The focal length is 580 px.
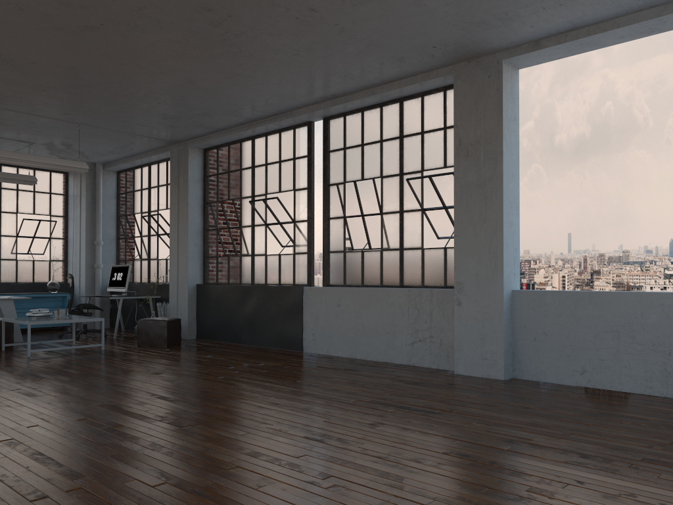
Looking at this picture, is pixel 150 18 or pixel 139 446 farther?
pixel 150 18

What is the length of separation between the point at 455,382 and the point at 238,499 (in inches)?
133

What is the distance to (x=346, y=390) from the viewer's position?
17.1ft

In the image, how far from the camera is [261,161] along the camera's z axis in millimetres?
8803

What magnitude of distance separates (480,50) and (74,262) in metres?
9.14

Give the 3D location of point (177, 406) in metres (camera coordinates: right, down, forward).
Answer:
(-1.25, 1.08, 4.56)

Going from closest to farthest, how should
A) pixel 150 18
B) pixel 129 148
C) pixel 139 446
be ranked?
pixel 139 446, pixel 150 18, pixel 129 148

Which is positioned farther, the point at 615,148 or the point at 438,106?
the point at 615,148

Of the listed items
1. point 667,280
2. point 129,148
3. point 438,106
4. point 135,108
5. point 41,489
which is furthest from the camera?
point 667,280

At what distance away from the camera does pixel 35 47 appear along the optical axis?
5697 millimetres

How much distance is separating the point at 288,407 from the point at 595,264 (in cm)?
2969

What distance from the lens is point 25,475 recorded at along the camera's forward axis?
9.75 feet

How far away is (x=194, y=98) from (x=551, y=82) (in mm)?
30798

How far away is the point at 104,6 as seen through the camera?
4.84 metres

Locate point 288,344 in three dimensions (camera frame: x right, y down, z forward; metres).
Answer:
(-0.67, 1.05, 8.09)

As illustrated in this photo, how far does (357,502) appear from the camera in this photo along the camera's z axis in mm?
2615

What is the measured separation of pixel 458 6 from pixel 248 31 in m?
1.89

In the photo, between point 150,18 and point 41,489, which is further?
point 150,18

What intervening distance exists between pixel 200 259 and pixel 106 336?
6.98 ft

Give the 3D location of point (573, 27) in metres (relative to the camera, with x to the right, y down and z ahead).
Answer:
(2.14, -2.17, 5.25)

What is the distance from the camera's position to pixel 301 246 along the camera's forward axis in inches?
322

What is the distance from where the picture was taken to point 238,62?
611 centimetres

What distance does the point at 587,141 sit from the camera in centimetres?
3114
